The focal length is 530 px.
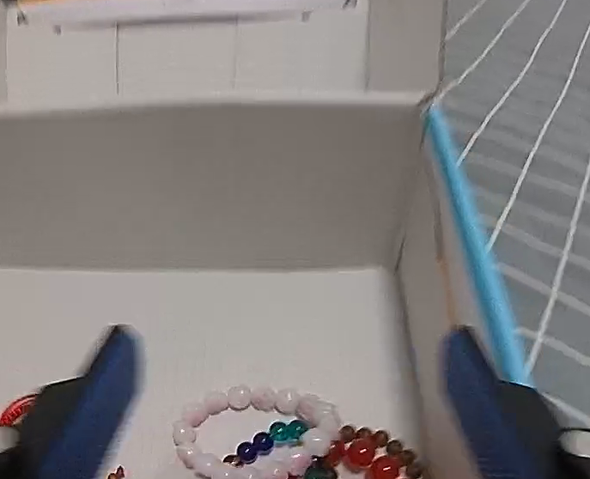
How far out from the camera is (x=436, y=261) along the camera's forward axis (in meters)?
0.224

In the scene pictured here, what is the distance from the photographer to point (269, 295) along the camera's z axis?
1.007 feet

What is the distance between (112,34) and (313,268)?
29.4 centimetres

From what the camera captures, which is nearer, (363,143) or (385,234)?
(363,143)

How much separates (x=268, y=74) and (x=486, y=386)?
1.305ft

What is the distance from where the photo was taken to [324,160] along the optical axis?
0.845ft

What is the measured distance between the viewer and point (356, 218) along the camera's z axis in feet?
0.942

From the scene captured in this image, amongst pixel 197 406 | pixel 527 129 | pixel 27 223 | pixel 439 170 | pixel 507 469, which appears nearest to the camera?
pixel 507 469

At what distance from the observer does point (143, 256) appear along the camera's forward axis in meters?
0.307

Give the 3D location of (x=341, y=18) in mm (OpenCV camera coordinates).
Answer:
(41, -195, 439)

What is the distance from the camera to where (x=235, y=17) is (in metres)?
0.436

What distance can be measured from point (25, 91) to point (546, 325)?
47.5cm

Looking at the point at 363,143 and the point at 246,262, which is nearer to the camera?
the point at 363,143

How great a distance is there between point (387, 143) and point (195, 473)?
185 mm

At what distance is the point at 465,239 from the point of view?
18.5 centimetres

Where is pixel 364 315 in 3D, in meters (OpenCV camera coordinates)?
(0.039, 0.043, 0.297)

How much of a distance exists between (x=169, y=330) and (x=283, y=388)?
0.240ft

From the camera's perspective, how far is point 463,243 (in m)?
0.185

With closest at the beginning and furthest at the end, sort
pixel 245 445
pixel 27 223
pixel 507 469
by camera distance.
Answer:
pixel 507 469, pixel 245 445, pixel 27 223

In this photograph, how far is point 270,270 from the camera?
12.51 inches

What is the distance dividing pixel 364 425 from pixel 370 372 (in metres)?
0.031

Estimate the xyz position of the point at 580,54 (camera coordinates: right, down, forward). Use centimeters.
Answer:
(34.6, -21.9, 54.5)

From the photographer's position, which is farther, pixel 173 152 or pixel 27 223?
pixel 27 223
